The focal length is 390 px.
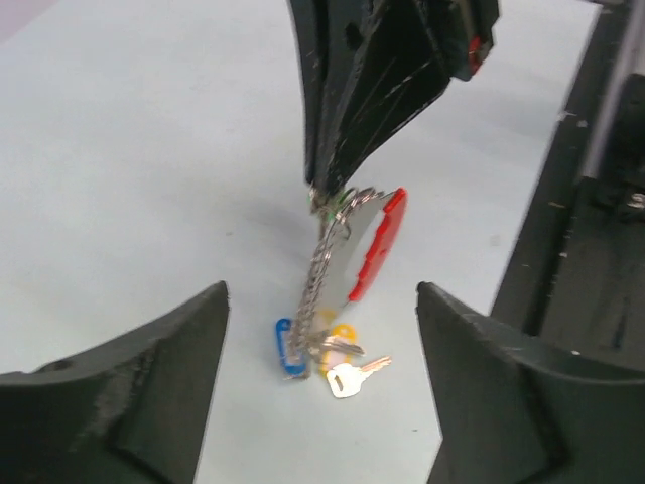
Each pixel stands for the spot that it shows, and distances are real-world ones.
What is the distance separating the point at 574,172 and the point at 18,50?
705 mm

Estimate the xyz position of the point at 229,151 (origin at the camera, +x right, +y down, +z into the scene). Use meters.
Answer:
(-0.106, -0.102, 0.430)

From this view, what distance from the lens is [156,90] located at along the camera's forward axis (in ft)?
1.56

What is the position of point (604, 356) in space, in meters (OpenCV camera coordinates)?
(0.228, 0.091, 0.319)

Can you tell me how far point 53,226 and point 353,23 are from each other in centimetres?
38.8

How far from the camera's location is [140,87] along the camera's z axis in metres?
0.48

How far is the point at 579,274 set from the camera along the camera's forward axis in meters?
0.35

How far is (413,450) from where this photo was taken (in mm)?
297

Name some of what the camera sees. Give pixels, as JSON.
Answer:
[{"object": "keyring", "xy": [329, 266]}]

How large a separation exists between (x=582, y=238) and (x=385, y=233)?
22.2 centimetres

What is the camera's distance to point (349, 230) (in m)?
0.22

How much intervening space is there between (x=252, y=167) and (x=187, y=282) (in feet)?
0.46

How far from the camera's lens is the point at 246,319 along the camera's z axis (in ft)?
1.14

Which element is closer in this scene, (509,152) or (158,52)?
(509,152)

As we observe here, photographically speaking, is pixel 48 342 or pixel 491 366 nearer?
pixel 491 366

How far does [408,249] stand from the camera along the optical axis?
372 millimetres

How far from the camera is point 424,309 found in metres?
0.14
